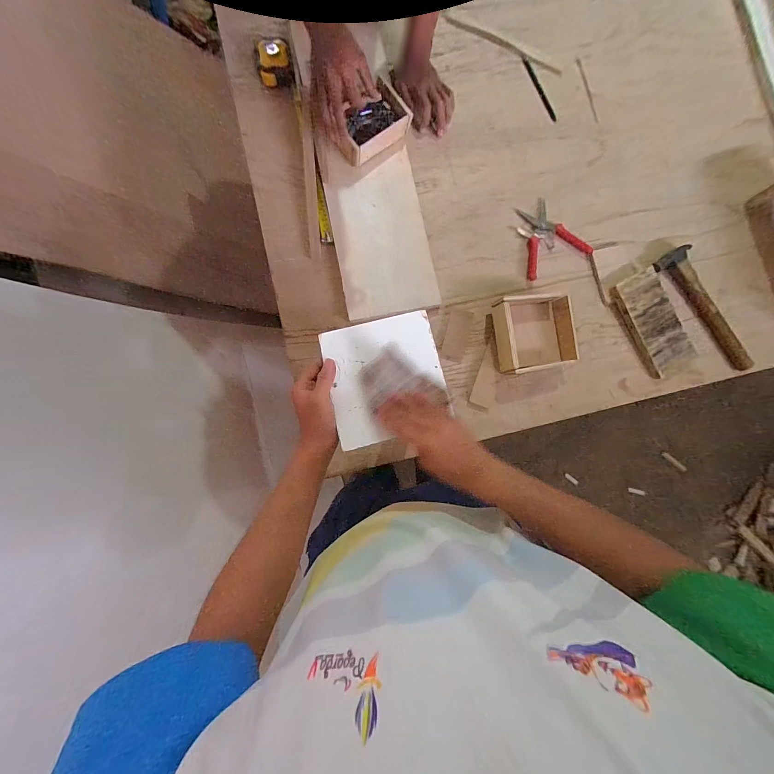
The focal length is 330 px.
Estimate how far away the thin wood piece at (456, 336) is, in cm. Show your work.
Edge pixels: (463, 310), (450, 361)
Real size across the view ≈ 11.0 cm
Size in the image = sqrt((463 - 450)^2 + (361 - 310)^2) = 53 px
Depth = focal length * real size / size in the image = 330 * 11.0 / 53 = 68.5 cm
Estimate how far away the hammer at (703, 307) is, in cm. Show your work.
Edge pixels: (672, 248), (737, 371)
Real size across the view ≈ 29.9 cm
Size in the image = sqrt((737 - 672)^2 + (371 - 248)^2) = 139 px
Depth = focal length * real size / size in the image = 330 * 29.9 / 139 = 71.0 cm
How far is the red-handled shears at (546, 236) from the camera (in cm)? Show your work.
Edge pixels: (514, 210), (591, 256)
Real size across the view ≈ 19.5 cm
Size in the image = sqrt((591 - 514)^2 + (256 - 210)^2) = 90 px
Depth = focal length * real size / size in the image = 330 * 19.5 / 90 = 71.5 cm
